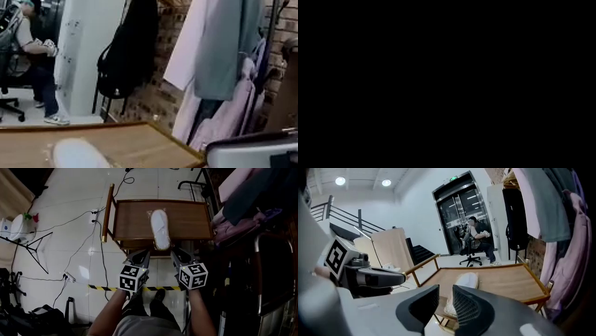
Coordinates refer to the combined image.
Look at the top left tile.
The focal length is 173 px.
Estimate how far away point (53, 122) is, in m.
1.707
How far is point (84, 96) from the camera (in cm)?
197.6
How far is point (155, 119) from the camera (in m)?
1.410
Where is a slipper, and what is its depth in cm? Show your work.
Position in the image: (82, 158)
Opposite edges: (52, 164), (99, 152)
Size in pixels = √((99 − 52)² + (164 − 152)²) = 49 px
True size ≈ 10.6 cm
Distance from the camera = focal length × true size / size in pixels = 173 × 10.6 / 49 = 37.4 cm
